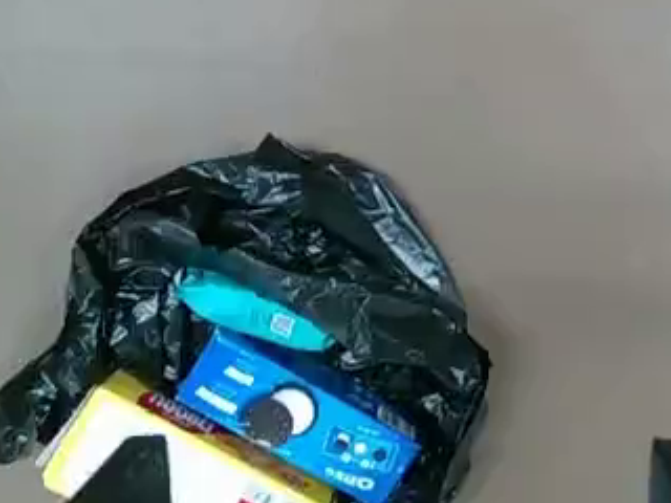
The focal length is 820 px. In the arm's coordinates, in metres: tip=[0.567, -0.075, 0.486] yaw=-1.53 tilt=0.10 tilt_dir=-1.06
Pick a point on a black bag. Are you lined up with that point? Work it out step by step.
Black bag: at (313, 229)
Going straight down, the gripper lands at: (401, 206)
Gap right in the image: about -0.060 m
Gap up in the image: about -0.009 m
Image right, in the arm's axes = (cos(yaw), sin(yaw)) = (cos(-1.53), sin(-1.53)) = (0.041, -0.999)
Image up, in the arm's axes = (-sin(yaw), cos(yaw)) = (0.999, 0.041)
Move = gap right * image right + gap up * image up = -0.060 * (0.041, -0.999) + (-0.009) * (0.999, 0.041) = (-0.011, 0.060) m
Goal = tip + move = (0.567, -0.075) + (-0.011, 0.060) = (0.556, -0.015) m
Length of the move = sqrt((-0.011)^2 + 0.060^2) = 0.061 m
Lined up (within 0.02 m)? 0.061 >= 0.02, so no
